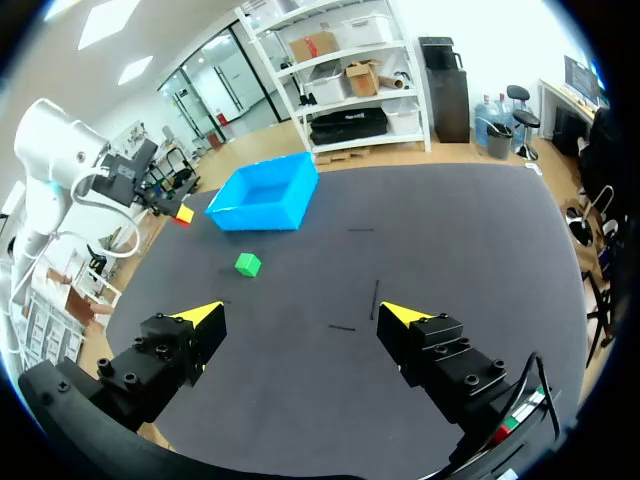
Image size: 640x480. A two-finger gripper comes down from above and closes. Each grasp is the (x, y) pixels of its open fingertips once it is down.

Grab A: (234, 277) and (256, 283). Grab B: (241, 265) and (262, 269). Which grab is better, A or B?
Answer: B

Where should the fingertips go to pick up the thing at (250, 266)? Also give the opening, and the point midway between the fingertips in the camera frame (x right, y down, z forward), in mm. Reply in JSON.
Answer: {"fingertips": [[250, 284], [252, 251]], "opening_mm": 75, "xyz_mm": [-105, 63, 374]}

